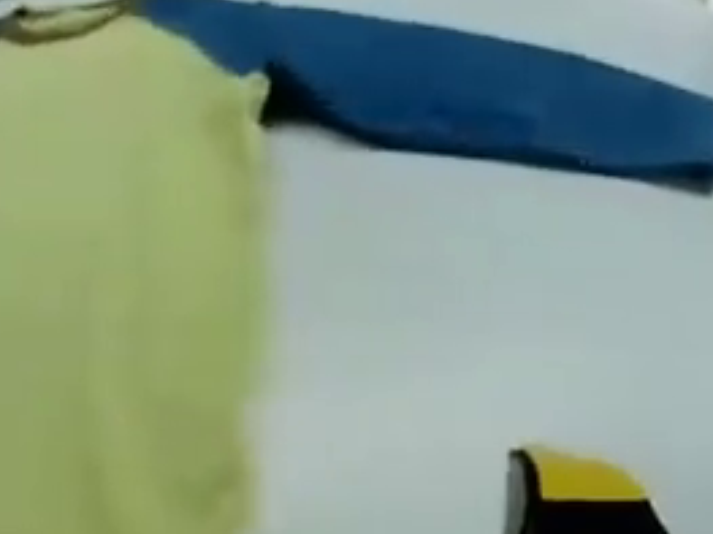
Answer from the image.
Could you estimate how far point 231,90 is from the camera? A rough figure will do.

It's 28 cm away.

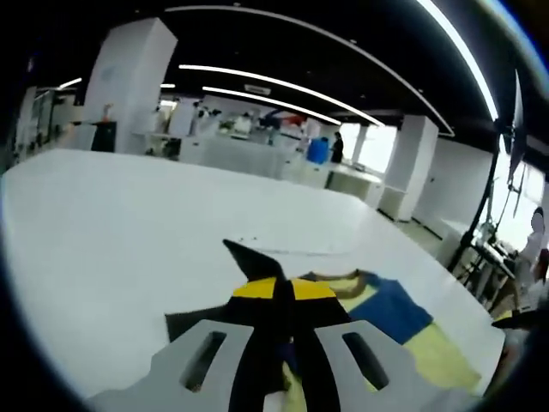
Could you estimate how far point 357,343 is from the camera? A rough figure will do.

It's 5 cm away.

